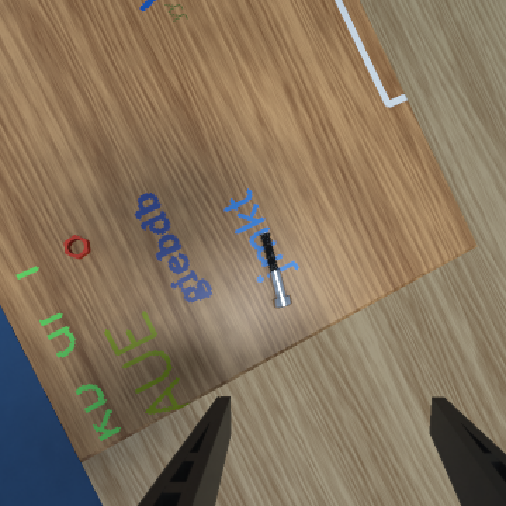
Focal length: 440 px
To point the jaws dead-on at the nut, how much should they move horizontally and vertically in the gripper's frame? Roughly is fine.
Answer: Correction is 0.11 meters left and 0.03 meters up.
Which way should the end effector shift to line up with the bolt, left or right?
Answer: I'm going with left.
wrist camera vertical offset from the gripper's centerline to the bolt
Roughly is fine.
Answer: It's 0.02 meters up.
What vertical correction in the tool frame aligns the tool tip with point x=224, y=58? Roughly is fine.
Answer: Offset is 0.12 meters up.
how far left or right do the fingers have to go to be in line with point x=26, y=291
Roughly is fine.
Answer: Just about 0.13 meters left.
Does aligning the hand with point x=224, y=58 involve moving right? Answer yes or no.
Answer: No.
